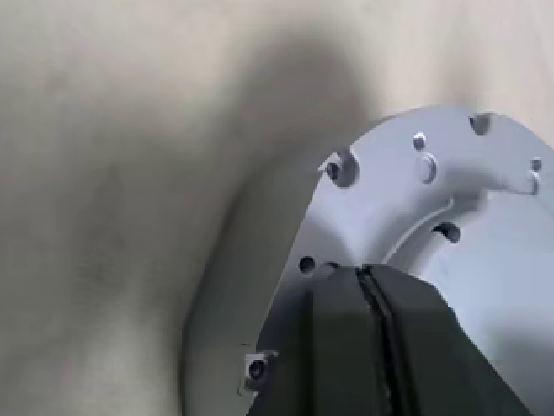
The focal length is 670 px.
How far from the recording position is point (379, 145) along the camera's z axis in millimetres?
114

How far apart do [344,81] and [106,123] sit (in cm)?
8.1

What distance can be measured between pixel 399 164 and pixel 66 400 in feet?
0.214

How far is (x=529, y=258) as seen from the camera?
12.6 centimetres

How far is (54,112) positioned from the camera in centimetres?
9.8

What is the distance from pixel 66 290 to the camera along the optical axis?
10.0cm

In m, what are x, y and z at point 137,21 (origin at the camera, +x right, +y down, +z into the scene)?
(-0.023, -0.030, 0.111)

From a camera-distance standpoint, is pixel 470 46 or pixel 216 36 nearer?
pixel 216 36

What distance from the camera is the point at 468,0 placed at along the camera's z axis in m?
0.246

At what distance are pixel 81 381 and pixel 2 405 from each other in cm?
1.3

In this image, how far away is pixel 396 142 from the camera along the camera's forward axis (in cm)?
11.6

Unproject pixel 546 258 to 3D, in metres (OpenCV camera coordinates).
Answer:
(0.051, 0.010, 0.129)

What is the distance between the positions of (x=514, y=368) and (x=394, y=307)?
0.180 feet

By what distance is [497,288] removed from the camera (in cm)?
11.9

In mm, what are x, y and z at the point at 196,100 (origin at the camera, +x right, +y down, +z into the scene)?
(-15, -19, 123)

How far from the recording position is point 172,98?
11.8 cm

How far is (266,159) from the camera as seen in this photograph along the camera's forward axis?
0.143 meters

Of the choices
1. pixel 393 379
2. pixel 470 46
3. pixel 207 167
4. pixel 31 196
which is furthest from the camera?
pixel 470 46

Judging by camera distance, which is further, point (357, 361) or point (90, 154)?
point (90, 154)

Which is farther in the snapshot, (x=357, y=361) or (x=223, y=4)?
(x=223, y=4)

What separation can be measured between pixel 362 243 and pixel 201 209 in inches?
1.25

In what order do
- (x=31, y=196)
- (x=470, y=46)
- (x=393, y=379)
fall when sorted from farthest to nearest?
1. (x=470, y=46)
2. (x=31, y=196)
3. (x=393, y=379)
